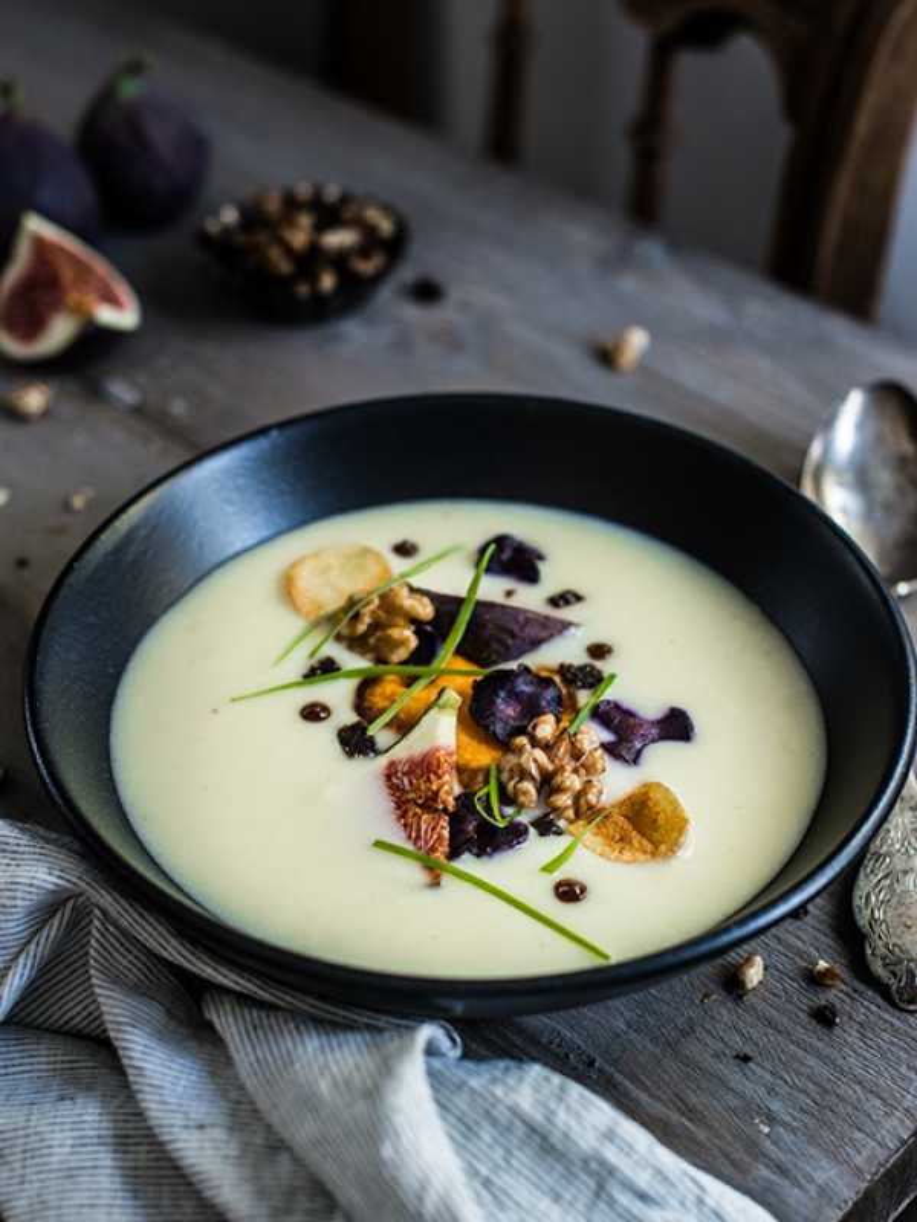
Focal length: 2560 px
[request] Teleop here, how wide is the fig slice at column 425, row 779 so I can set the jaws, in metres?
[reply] It measures about 0.017m.
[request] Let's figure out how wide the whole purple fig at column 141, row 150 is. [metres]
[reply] 0.040m or so.
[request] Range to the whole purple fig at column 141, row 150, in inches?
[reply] It's roughly 33.2in from the lens.
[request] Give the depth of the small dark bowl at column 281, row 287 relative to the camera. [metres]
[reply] I'd say 0.795m.
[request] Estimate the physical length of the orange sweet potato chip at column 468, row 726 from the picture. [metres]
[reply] around 0.051m
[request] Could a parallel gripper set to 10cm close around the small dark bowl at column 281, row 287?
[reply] Yep.
